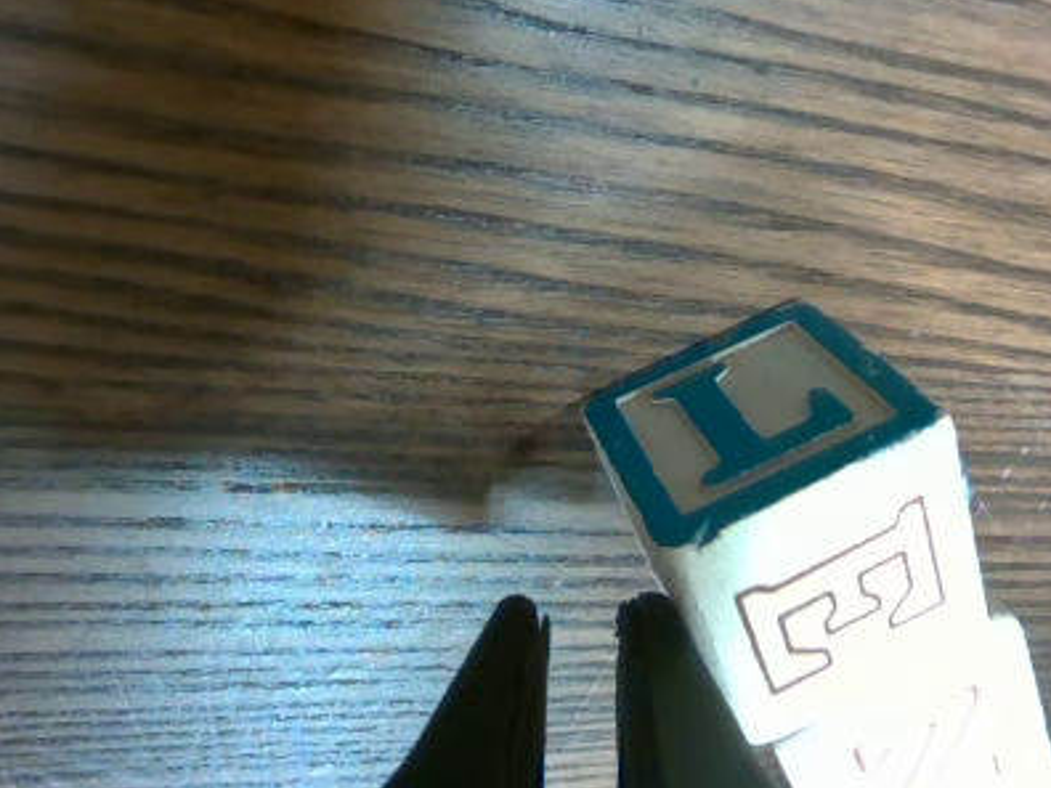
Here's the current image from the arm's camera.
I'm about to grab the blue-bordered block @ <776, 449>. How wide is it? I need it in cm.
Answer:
I'd say 3.0 centimetres.
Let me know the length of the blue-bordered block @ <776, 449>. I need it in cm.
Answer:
around 4.2 centimetres
